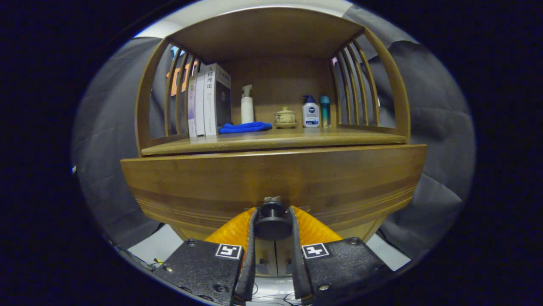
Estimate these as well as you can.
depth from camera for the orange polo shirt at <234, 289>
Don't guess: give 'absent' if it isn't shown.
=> absent
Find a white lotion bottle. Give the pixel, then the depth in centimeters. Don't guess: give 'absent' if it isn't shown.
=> <310, 112>, 46.1cm
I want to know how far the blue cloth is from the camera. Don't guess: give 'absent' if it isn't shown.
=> 37.5cm
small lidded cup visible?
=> Yep
